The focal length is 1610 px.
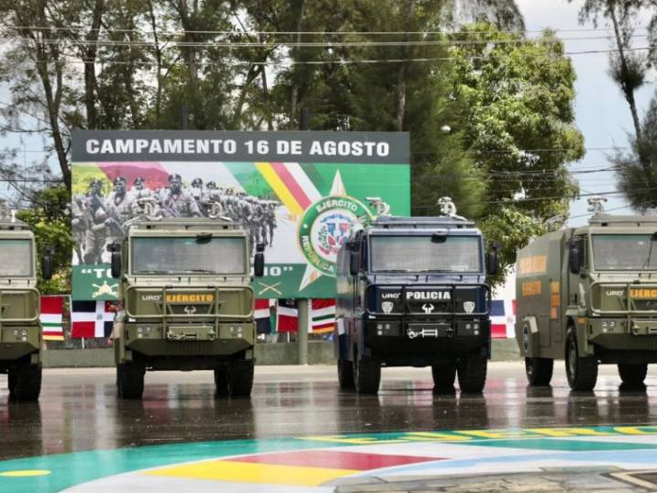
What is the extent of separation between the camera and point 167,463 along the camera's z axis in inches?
554

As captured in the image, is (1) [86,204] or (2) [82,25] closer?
(1) [86,204]

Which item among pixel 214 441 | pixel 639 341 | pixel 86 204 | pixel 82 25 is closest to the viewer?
pixel 214 441

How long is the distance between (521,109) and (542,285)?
3069 centimetres

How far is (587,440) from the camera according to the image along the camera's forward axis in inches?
619

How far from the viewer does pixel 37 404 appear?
78.4 feet

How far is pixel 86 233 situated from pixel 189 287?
46.1 feet

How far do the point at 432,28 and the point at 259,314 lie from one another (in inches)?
642

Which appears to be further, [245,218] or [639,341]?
[245,218]

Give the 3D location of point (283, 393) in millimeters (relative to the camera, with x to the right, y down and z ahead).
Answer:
(-729, 2408, 26492)

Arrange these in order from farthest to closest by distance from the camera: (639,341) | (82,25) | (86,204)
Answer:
(82,25), (86,204), (639,341)

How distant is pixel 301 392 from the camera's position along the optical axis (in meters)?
26.8

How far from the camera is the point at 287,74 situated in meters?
56.0

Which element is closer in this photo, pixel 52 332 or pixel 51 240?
pixel 52 332

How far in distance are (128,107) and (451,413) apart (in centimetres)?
3787

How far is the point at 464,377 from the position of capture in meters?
25.2

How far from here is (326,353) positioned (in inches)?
1624

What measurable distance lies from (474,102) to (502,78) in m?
1.33

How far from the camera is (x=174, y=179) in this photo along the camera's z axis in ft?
126

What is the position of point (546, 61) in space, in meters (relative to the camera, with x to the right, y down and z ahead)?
(7.96, -6.74, 58.78)

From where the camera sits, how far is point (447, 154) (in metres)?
51.3

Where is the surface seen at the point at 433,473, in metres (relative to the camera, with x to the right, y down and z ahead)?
(0.83, 1.79, 12.69)

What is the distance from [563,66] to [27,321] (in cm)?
3811
